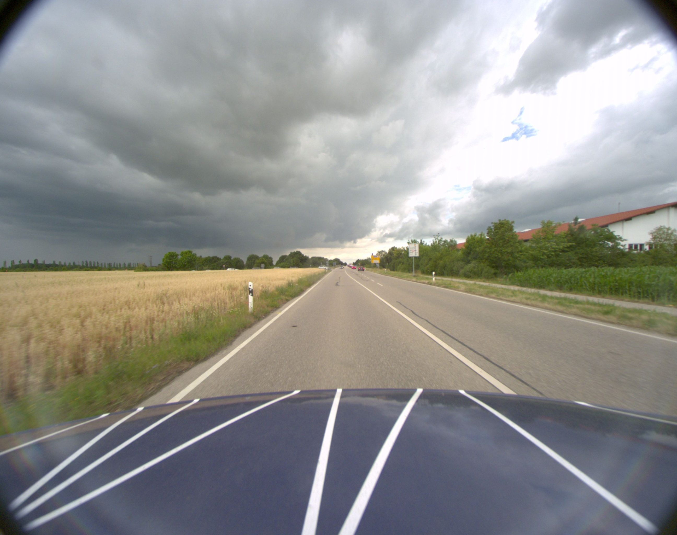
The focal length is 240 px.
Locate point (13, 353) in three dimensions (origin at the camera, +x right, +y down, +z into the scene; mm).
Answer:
(-4637, 1184, 3377)

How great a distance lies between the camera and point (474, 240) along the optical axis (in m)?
30.7

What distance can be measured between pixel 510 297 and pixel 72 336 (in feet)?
44.8

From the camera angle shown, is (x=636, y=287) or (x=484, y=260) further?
(x=484, y=260)

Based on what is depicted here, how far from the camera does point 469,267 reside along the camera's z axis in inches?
1092

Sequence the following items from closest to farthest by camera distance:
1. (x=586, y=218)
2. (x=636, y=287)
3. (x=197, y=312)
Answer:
(x=197, y=312) < (x=636, y=287) < (x=586, y=218)

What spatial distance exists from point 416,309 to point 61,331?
874 cm

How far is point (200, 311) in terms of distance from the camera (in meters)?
6.90

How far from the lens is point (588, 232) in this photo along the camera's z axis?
28.2 m

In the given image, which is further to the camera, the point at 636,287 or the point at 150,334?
the point at 636,287

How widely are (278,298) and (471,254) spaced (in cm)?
2830

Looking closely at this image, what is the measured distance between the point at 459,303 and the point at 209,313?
9.58 m

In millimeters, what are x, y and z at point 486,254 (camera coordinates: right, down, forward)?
(16511, -1794, 26730)

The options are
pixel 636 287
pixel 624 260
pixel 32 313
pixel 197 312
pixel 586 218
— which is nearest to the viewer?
pixel 32 313

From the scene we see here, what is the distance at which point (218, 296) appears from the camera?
9.41 meters

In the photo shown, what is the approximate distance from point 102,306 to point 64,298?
5.14ft

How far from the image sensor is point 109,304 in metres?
6.15

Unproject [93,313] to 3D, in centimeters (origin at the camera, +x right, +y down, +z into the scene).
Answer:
(-561, 98, 542)

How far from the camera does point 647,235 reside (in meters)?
33.7

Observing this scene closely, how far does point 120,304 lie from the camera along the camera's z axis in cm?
621

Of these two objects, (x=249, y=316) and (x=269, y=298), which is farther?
(x=269, y=298)

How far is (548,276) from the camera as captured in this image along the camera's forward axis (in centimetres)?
1829

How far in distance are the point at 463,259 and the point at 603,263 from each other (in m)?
13.0
